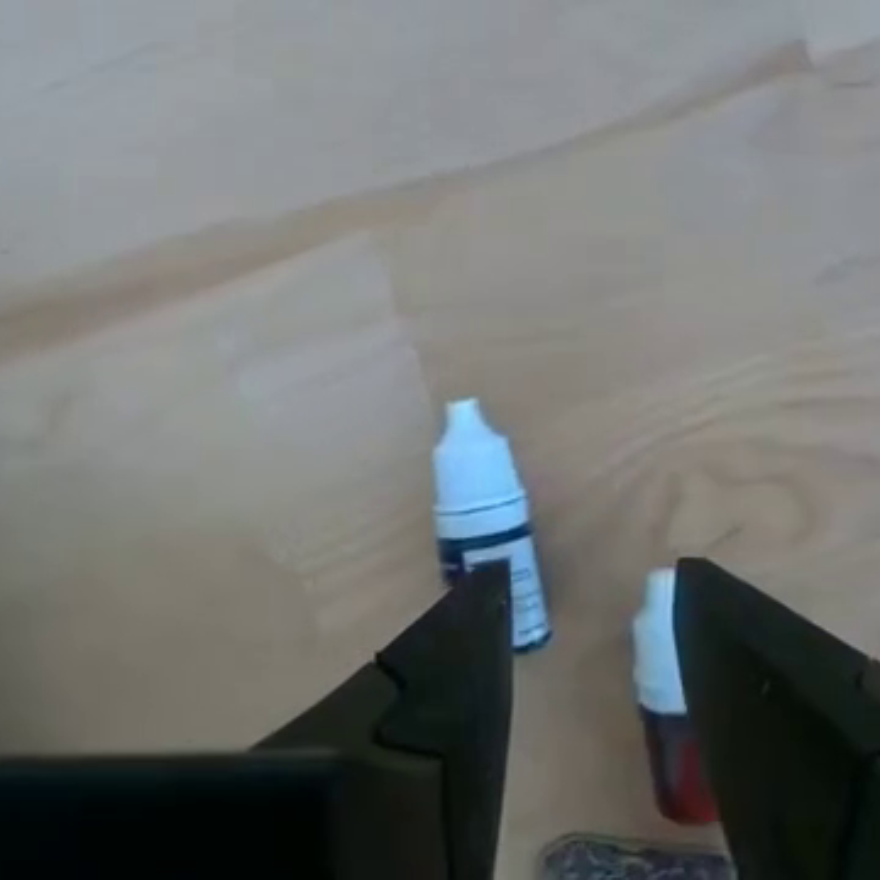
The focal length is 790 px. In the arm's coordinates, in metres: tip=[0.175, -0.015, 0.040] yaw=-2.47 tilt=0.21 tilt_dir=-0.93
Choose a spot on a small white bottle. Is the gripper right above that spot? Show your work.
Small white bottle: at (485, 504)
Spot straight below the gripper: (563, 502)
Offset right in the image ≈ -0.016 m
Offset up in the image ≈ 0.001 m
Image right, in the arm's axes = (cos(yaw), sin(yaw)) = (cos(-2.47), sin(-2.47)) = (-0.783, -0.622)
Image up, in the arm's axes = (-sin(yaw), cos(yaw)) = (0.622, -0.783)
Move = offset right · image right + offset up · image up = -0.016 · (-0.783, -0.622) + 0.001 · (0.622, -0.783) = (0.013, 0.009) m
Goal = tip + move = (0.175, -0.015) + (0.013, 0.009) = (0.188, -0.006) m
Length of the move = √(0.013² + 0.009²) = 0.016 m
Lined up (within 0.02 m)? 0.016 < 0.02, so yes
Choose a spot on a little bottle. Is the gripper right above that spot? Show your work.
Little bottle: at (685, 798)
Spot straight below the gripper: (563, 502)
Offset right in the image ≈ 0.025 m
Offset up in the image ≈ -0.061 m
Image right, in the arm's axes = (cos(yaw), sin(yaw)) = (cos(-2.47), sin(-2.47)) = (-0.783, -0.622)
Image up, in the arm's axes = (-sin(yaw), cos(yaw)) = (0.622, -0.783)
Move = offset right · image right + offset up · image up = 0.025 · (-0.783, -0.622) + (-0.061) · (0.622, -0.783) = (-0.058, 0.032) m
Goal = tip + move = (0.175, -0.015) + (-0.058, 0.032) = (0.117, 0.017) m
Length of the move = √((-0.058)² + 0.032²) = 0.066 m
Lined up (within 0.02 m)? 0.066 ≥ 0.02, so no
